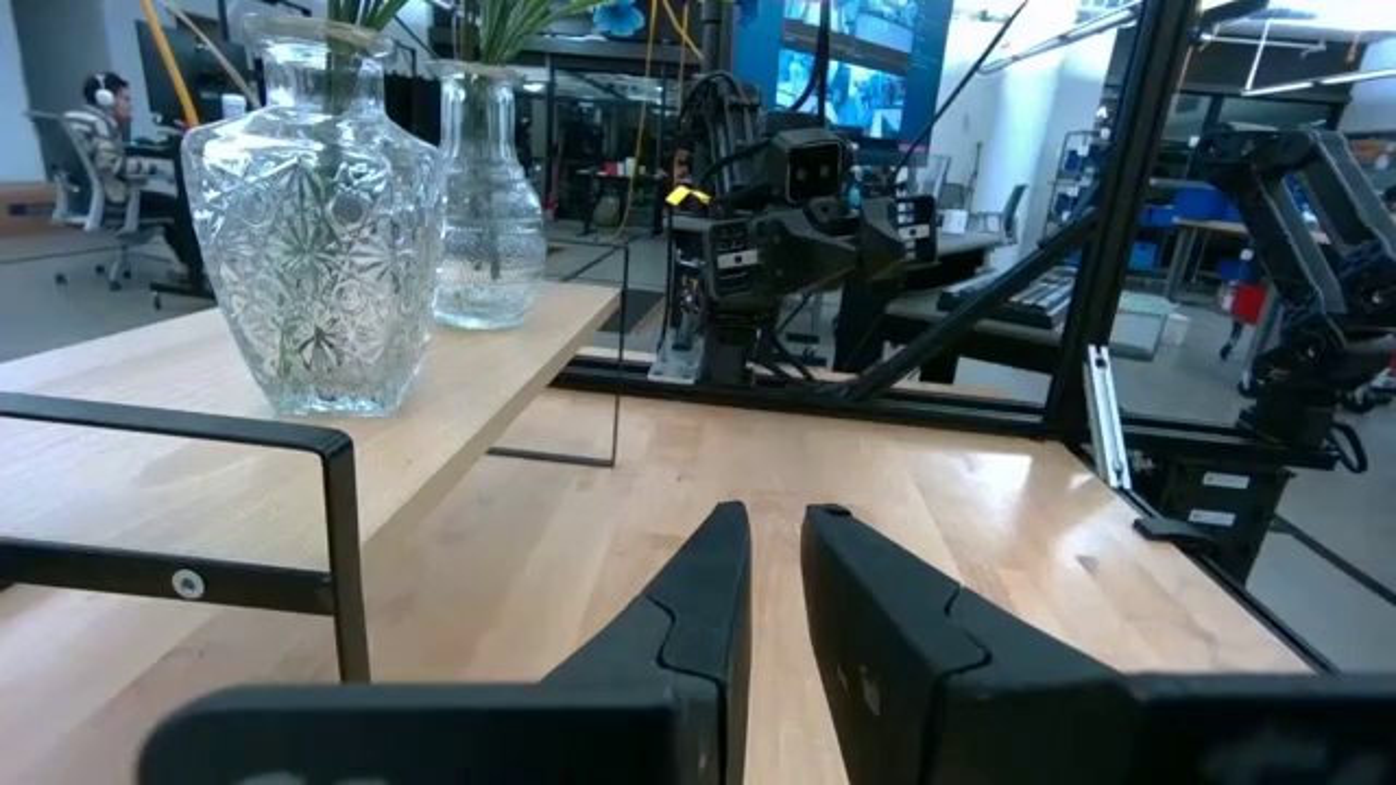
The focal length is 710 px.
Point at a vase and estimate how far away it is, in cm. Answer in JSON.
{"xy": [496, 243], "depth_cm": 37.5}
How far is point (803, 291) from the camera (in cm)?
52.5
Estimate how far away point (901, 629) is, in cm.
6.6
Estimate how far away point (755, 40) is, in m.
1.155
